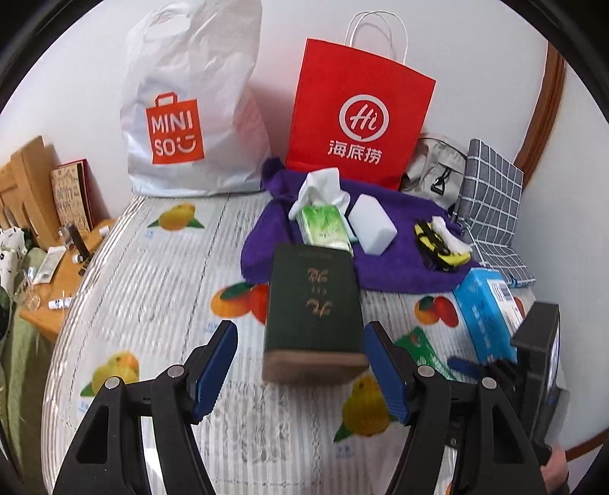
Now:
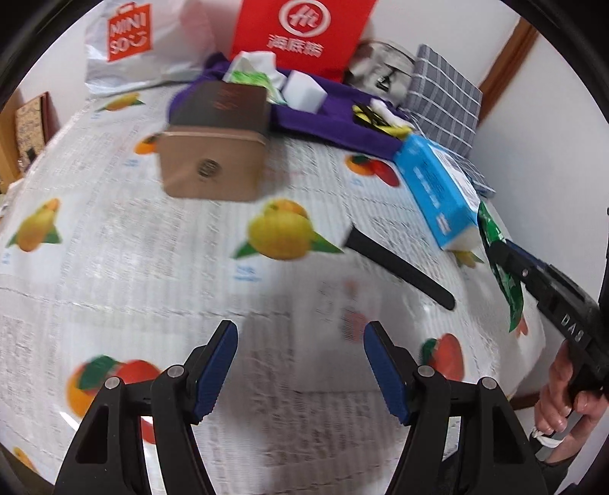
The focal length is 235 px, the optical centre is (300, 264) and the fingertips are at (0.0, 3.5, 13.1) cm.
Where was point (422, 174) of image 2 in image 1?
[479, 314]
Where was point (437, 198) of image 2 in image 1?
[489, 339]
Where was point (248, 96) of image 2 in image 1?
[337, 276]
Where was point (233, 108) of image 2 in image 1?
[330, 310]
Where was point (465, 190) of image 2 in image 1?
[512, 324]
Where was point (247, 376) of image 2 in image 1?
out of view
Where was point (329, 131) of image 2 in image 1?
[402, 285]
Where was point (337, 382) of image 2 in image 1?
out of view
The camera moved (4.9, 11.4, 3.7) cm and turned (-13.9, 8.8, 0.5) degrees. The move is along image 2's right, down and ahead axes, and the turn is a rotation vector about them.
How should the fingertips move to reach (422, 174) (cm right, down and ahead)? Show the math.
Same point in image 1: (479, 314)
Lens distortion: too large to triangulate
Depth by eye ≈ 25.3 cm
Right of the camera ≈ 15.5 cm
Down from the camera ≈ -11.4 cm
From the fingertips = (right, down, depth) - fingertips = (15.5, -11.4, 25.3) - (0.0, 3.5, 13.1) = (15.5, -14.9, 12.2) cm
Between the fingers? no
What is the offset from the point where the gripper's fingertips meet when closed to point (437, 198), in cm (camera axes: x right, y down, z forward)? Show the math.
Same point in image 1: (489, 339)
Lens distortion: too large to triangulate
Depth by eye ≈ 23.3 cm
Right of the camera ≈ 16.1 cm
Down from the camera ≈ -7.7 cm
From the fingertips = (right, down, depth) - fingertips = (16.1, -7.7, 23.3) - (0.0, 3.5, 13.1) = (16.1, -11.2, 10.2) cm
Between the fingers? no
